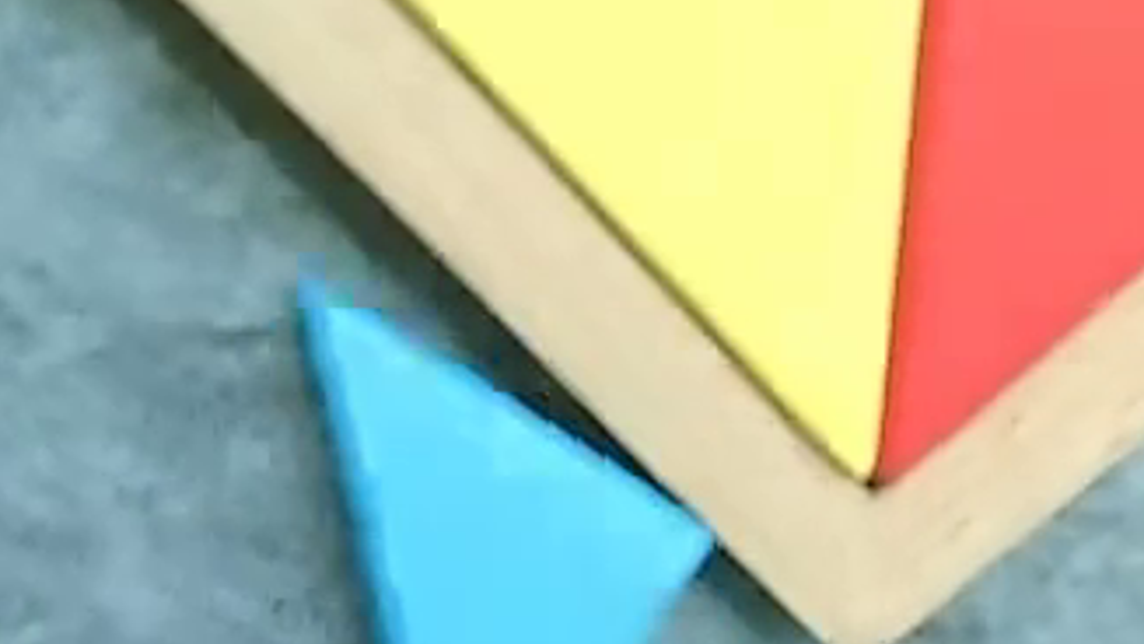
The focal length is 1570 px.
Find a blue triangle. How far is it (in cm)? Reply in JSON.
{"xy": [530, 565], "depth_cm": 10.8}
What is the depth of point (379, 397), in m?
0.108
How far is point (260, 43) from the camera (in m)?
0.099
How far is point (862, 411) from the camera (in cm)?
10.6
